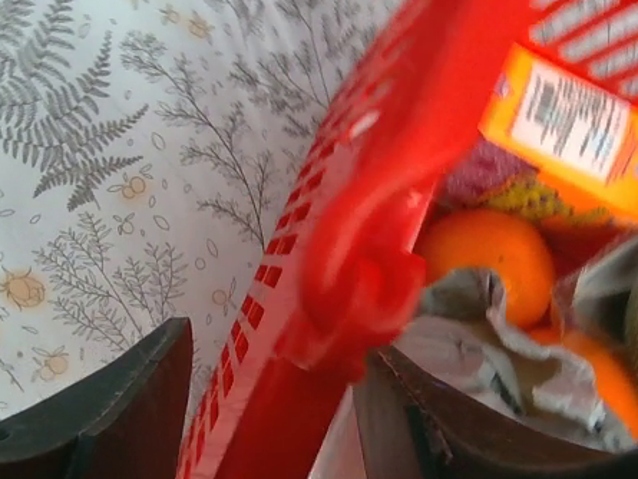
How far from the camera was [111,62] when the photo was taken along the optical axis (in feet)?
0.995

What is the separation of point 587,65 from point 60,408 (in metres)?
0.236

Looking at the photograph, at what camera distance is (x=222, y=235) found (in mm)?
324

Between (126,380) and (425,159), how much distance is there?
0.070m

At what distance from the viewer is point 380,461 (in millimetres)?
109

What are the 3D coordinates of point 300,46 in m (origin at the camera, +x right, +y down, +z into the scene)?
(-0.011, -0.111, 0.332)

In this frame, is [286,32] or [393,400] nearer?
[393,400]

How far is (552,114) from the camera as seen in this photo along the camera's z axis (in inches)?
9.33

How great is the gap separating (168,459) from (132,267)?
0.686 ft

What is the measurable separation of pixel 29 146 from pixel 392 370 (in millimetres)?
263

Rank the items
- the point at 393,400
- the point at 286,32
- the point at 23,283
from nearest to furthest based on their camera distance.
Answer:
the point at 393,400
the point at 23,283
the point at 286,32

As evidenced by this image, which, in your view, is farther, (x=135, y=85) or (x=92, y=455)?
(x=135, y=85)

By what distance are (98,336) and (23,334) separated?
0.040 metres

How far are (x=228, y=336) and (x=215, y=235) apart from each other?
0.059 meters

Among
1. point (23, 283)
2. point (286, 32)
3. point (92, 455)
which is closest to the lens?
point (92, 455)

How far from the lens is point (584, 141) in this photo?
24.1cm

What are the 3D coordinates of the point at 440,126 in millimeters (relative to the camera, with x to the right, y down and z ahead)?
(24, -22, 115)

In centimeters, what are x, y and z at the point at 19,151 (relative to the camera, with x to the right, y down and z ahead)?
(-16.1, -4.7, 29.2)

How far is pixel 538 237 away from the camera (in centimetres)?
29.9

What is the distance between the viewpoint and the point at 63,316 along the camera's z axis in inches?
11.85

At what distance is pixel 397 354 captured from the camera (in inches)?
4.67

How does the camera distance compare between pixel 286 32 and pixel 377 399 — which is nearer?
pixel 377 399

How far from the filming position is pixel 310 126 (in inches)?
13.21
